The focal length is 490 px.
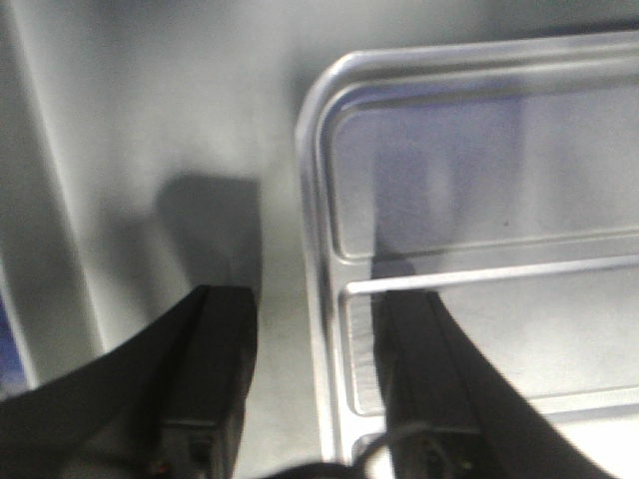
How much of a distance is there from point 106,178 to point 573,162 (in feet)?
0.36

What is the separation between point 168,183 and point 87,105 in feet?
0.08

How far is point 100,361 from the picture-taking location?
0.08 m

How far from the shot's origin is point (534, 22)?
108 mm

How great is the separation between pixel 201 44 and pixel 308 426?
10.2cm

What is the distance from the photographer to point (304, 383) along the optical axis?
0.13m

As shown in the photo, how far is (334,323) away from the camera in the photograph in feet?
0.41

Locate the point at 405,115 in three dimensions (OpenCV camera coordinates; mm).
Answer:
(22, -23, 111)

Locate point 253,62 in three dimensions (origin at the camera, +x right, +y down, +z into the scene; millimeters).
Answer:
(-12, -33, 107)

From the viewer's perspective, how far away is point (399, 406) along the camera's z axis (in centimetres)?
9.0

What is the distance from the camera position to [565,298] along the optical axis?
128 millimetres

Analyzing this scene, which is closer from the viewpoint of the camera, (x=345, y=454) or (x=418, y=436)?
(x=418, y=436)

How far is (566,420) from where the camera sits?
0.457 feet

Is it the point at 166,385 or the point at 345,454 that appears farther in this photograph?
the point at 345,454

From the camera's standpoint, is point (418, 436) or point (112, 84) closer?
point (418, 436)

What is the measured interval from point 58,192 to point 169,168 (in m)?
0.03

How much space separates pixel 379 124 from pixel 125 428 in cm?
7.8

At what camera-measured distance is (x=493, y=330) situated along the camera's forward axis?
130 mm

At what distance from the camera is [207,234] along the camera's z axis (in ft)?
0.39

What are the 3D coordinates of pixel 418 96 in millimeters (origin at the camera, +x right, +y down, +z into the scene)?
(25, -27, 111)
